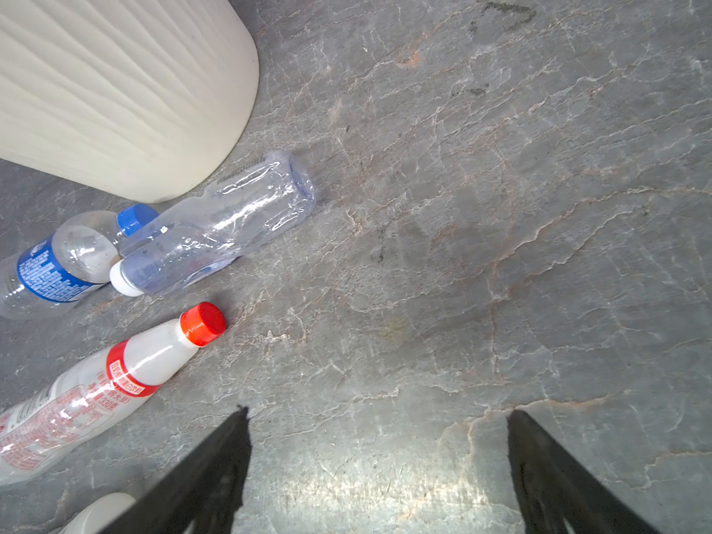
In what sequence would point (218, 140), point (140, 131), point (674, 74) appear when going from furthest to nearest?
1. point (218, 140)
2. point (140, 131)
3. point (674, 74)

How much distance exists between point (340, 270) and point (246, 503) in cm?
17.5

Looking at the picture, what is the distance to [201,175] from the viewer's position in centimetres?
30.2

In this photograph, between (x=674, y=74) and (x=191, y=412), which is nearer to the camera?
(x=674, y=74)

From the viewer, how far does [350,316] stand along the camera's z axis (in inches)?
9.00

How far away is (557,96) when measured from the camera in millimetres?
200

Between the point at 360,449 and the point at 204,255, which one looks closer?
the point at 360,449

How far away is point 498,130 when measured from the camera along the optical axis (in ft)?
0.695

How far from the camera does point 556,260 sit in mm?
184

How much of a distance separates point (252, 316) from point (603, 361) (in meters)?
0.250

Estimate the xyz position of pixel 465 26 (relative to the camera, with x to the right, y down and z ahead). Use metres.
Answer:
(0.091, -0.187, 0.237)

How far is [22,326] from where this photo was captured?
1.227 ft

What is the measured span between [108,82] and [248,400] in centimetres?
23.1

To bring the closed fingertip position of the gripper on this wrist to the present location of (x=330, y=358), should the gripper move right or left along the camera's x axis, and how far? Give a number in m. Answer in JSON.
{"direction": "left", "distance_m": 0.024}

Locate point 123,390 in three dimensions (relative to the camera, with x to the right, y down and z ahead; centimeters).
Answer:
(-17.3, 8.6, 24.2)

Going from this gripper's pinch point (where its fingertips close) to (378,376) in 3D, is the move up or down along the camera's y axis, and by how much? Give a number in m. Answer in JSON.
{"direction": "down", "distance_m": 0.025}

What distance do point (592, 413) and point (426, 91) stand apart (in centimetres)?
23.9

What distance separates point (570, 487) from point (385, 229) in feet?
0.606

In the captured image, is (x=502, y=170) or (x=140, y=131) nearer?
(x=502, y=170)

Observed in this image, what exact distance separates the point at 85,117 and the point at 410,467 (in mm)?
309

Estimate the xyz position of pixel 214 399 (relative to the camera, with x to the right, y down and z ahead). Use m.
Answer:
(-0.115, 0.102, 0.259)

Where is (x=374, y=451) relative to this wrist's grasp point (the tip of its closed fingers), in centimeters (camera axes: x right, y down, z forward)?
(0.7, 6.8, 11.0)

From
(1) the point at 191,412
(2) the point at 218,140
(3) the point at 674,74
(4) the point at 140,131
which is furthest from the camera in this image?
(2) the point at 218,140

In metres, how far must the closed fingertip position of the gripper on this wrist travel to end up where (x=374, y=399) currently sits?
0.122

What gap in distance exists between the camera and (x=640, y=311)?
0.536ft

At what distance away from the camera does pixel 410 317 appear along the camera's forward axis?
0.212m

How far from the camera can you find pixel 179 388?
0.901 ft
